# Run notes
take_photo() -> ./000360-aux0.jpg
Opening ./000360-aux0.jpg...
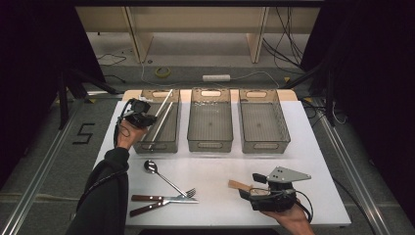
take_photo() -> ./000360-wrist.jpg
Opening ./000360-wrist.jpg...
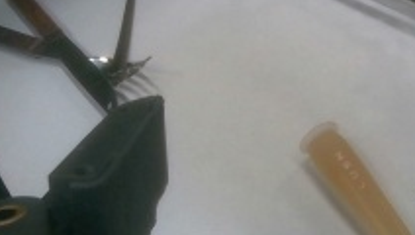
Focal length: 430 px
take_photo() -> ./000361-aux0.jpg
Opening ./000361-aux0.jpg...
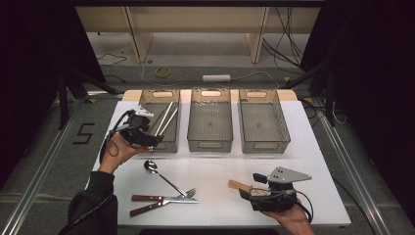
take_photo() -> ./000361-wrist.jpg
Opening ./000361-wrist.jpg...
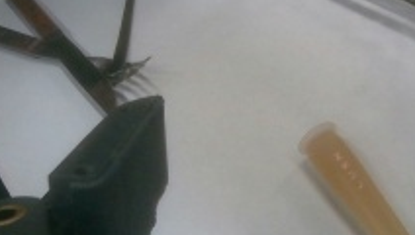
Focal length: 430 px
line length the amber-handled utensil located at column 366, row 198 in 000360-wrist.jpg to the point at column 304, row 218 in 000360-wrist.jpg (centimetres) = 2.9
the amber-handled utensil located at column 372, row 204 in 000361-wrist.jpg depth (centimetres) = 17.5
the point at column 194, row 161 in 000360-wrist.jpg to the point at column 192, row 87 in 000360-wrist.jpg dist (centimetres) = 5.2
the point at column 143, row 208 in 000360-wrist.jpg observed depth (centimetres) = 8.5
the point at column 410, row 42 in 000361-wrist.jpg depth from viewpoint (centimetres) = 23.3
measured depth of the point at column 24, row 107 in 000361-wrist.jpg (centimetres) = 28.5
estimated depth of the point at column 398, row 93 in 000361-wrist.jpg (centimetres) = 21.4
